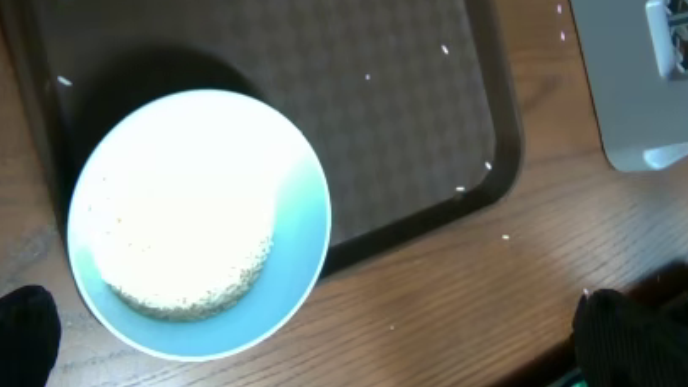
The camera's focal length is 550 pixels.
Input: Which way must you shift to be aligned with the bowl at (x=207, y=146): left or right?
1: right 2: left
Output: 2: left
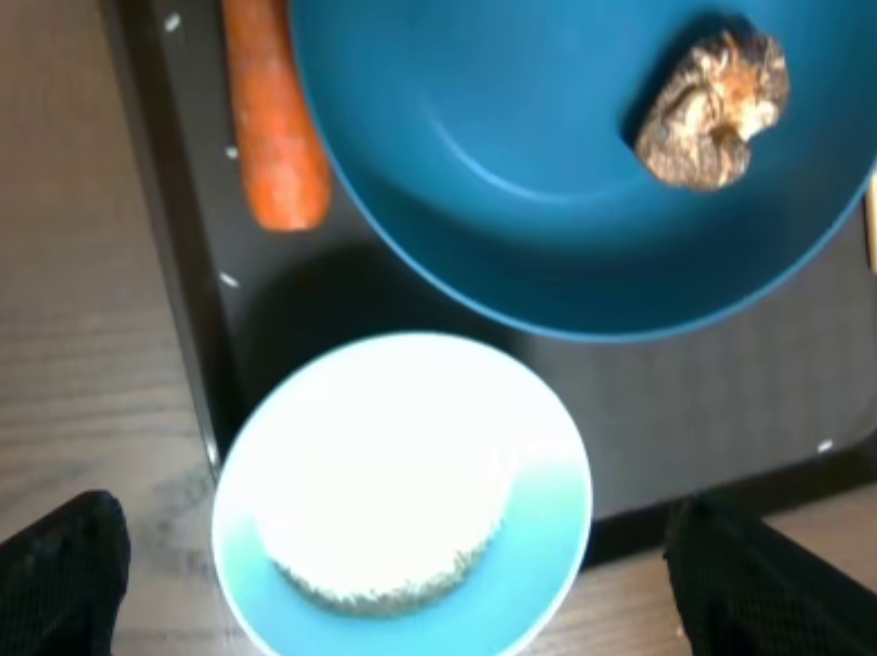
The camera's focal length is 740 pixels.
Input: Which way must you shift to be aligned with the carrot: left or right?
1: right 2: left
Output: 2: left
